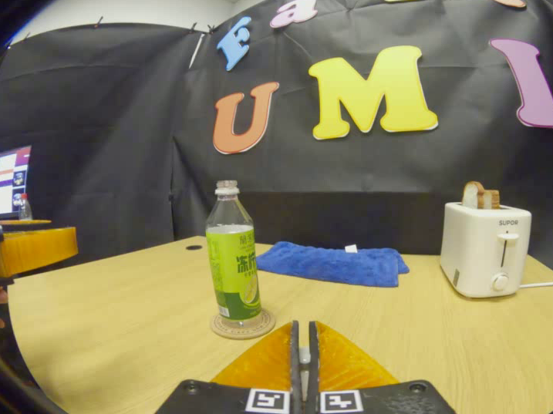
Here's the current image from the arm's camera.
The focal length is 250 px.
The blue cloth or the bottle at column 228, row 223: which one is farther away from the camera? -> The blue cloth
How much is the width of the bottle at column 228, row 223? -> 5.5 centimeters
